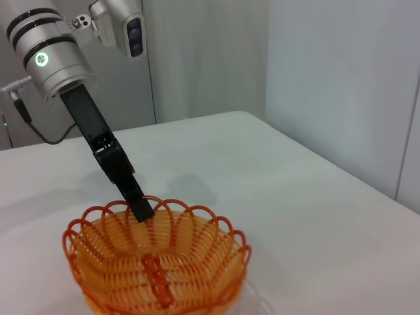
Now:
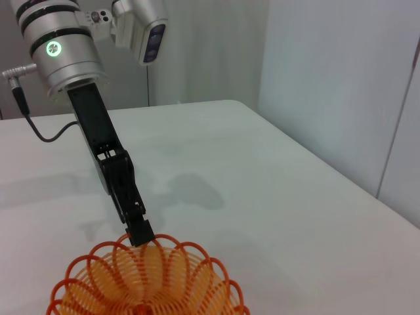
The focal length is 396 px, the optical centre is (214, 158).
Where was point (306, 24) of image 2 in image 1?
[307, 30]
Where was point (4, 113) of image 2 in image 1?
[14, 140]
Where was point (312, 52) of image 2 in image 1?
[315, 57]
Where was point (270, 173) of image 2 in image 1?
[282, 182]
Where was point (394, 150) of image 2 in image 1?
[409, 150]
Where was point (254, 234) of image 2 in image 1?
[270, 247]
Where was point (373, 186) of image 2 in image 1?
[390, 188]
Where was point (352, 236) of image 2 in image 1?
[373, 242]
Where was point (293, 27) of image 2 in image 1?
[293, 34]
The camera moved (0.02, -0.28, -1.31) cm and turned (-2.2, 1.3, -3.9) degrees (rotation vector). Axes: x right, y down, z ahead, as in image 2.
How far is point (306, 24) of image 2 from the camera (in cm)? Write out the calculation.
In image 1: (307, 30)
Lens distortion: small
Without the rotation = (307, 30) rotated by (2.2, -1.3, 3.9) degrees = (308, 20)
Parallax in y = 20 - 24 = -4 px, too small to triangulate
Depth ~ 68.6 cm
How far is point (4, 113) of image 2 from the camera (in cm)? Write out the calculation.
In image 1: (14, 140)
Lens distortion: small
Without the rotation = (14, 140) rotated by (2.2, -1.3, 3.9) degrees = (4, 110)
Parallax in y = 110 - 113 = -3 px, too small to triangulate
Depth ~ 167.9 cm
